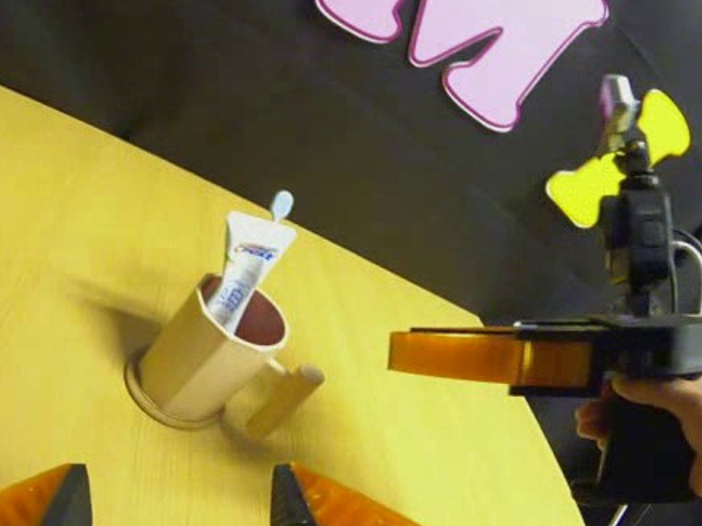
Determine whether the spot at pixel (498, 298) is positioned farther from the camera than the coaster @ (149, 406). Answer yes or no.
Yes
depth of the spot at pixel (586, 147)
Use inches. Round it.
30in
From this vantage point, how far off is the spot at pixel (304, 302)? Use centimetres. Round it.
64cm
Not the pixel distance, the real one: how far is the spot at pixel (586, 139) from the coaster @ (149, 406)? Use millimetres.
757mm
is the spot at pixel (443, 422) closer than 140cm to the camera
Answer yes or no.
Yes
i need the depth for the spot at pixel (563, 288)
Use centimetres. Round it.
98cm
